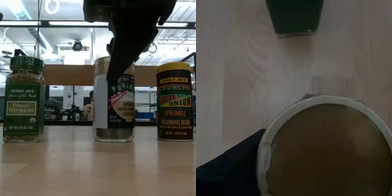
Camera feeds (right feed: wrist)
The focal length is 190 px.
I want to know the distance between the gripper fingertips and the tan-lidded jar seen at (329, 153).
29 mm.
